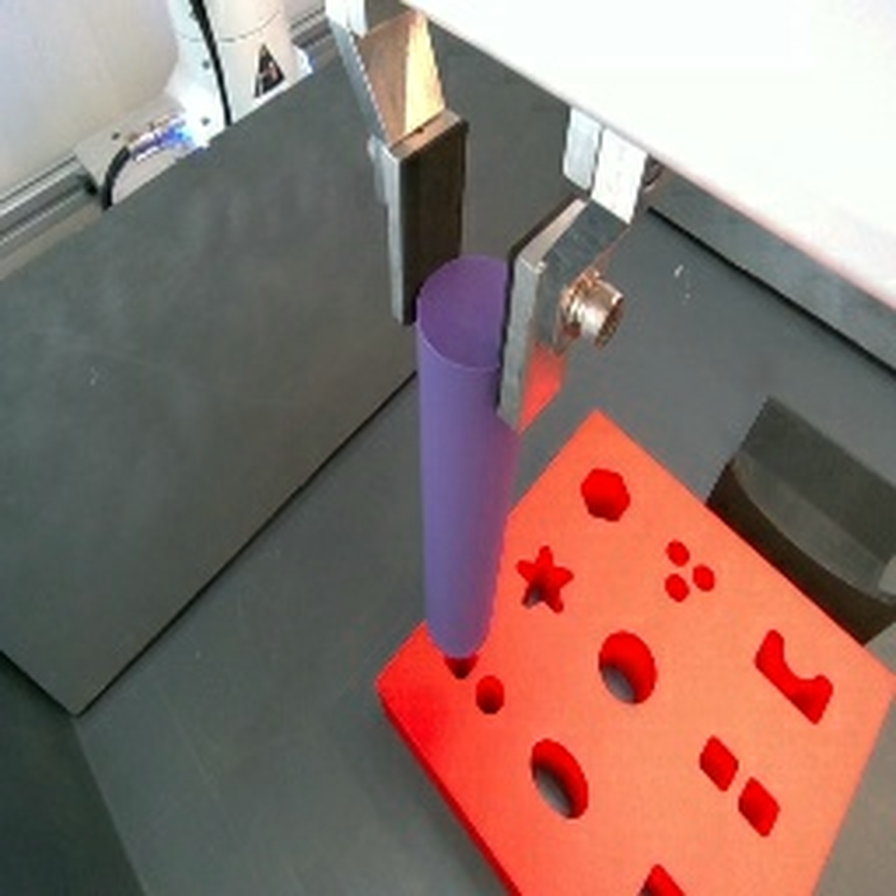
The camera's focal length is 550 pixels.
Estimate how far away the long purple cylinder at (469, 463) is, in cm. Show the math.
Actual span ≈ 3.1 cm
Endpoints: (420, 465), (514, 462)
Span in pixels = √((514 − 420)² + (465 − 462)²) = 94 px
Distance = focal length × actual span ÷ span in pixels = 550 × 3.1 ÷ 94 = 18.1 cm
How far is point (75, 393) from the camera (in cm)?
37.0
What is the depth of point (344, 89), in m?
0.459
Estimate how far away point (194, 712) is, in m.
0.387
